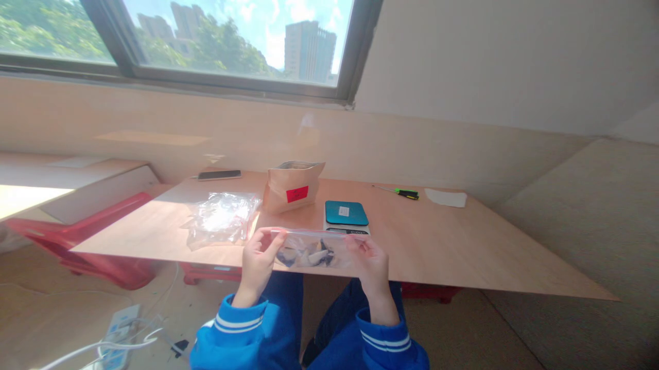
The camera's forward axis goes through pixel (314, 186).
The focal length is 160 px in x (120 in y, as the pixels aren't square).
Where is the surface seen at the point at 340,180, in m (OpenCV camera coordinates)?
(0.125, -0.035, 0.782)

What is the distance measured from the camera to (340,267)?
30.9 centimetres

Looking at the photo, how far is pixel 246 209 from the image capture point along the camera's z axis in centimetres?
49.7

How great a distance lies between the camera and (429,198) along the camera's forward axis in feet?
2.258

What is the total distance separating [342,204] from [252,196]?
0.303 meters

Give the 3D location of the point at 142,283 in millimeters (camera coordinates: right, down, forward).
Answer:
(-806, 609, 768)

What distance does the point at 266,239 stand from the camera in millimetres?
294

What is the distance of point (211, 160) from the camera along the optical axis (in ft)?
2.722

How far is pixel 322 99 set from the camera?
0.561m

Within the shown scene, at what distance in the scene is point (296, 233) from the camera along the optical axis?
280mm

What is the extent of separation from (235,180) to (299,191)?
1.236 feet

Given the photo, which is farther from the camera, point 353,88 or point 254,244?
point 353,88

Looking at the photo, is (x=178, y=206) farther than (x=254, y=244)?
Yes

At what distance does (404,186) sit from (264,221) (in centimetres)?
65.2

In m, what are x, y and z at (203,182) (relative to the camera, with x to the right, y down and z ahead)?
(-0.440, -0.018, 0.652)

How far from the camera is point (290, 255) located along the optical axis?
28.6 centimetres

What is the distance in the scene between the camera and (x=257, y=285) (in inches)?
9.20

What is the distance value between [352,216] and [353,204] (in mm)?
71

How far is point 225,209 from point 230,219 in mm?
48

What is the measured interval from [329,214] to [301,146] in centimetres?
51.7
